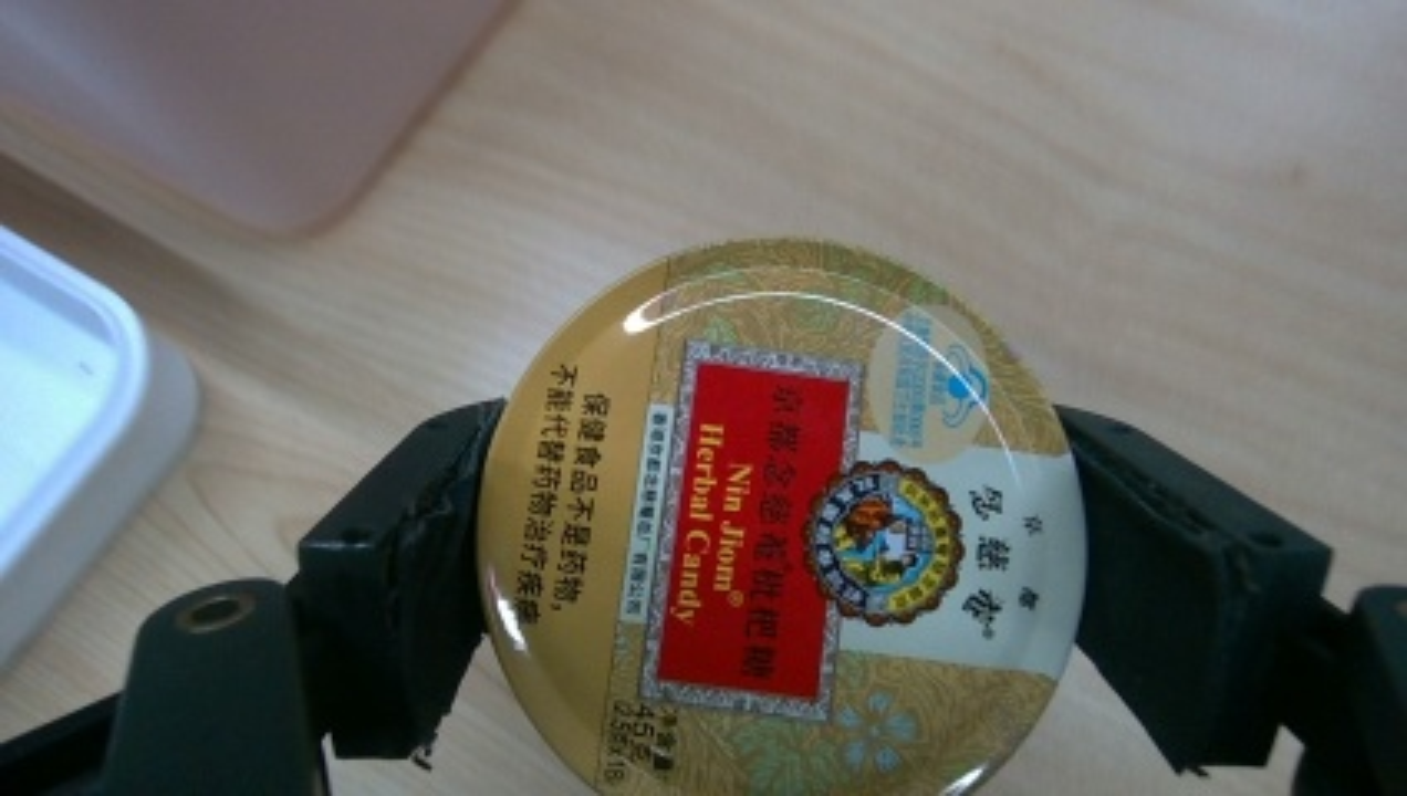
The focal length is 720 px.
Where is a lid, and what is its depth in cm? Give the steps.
Position in the image: (784, 519)
Edges: (482, 515), (1080, 515)
Apparent span = 1080 - 482 = 598 px
Actual span ~ 6.4 cm
Depth = focal length * actual span / apparent span = 720 * 6.4 / 598 = 7.7 cm
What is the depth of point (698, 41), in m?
0.23
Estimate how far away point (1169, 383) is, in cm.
19.3
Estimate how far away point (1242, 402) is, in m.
0.19
